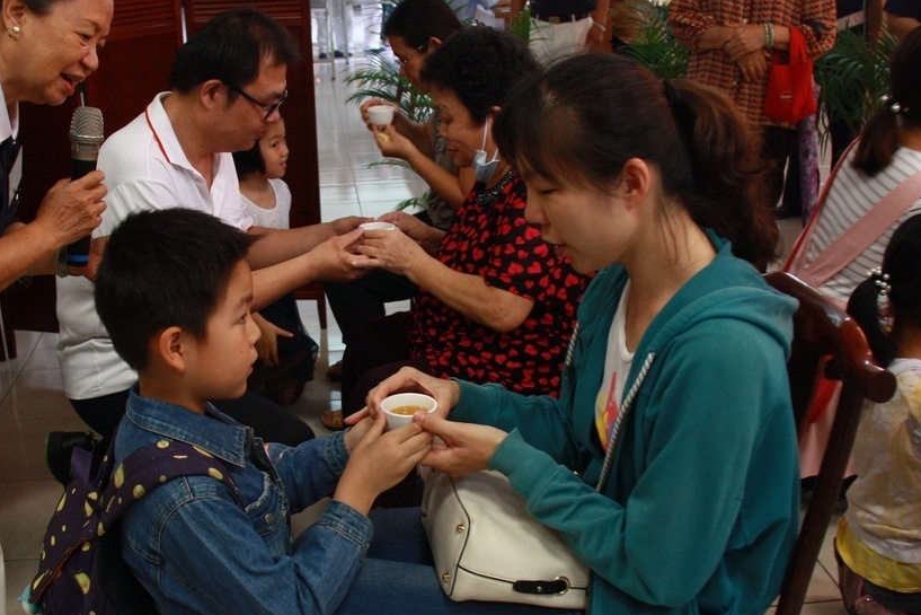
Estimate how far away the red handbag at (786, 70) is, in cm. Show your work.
Edges: (790, 27), (789, 125)
Physical span ≈ 35.5 cm
Apparent span = √((790 − 789)² + (125 − 27)²) = 98 px
Focal length ≈ 1040 px
Distance from the camera = focal length × physical span / apparent span = 1040 × 35.5 / 98 = 376.7 cm
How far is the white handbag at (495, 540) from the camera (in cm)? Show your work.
Edges: (435, 568), (587, 568)
Physical span ≈ 22.0 cm
Apparent span = 587 − 435 = 152 px
Distance from the camera = focal length × physical span / apparent span = 1040 × 22.0 / 152 = 150.5 cm
